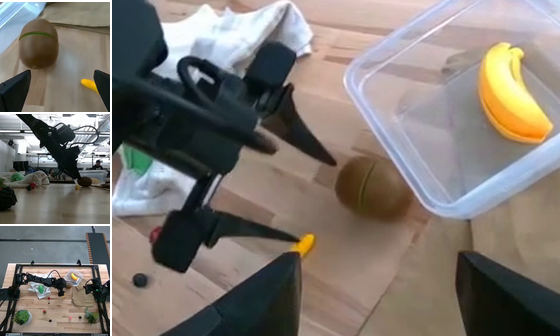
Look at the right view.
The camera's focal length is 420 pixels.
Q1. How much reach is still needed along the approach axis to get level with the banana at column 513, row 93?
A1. 241 mm.

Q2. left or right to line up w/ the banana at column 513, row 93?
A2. Right.

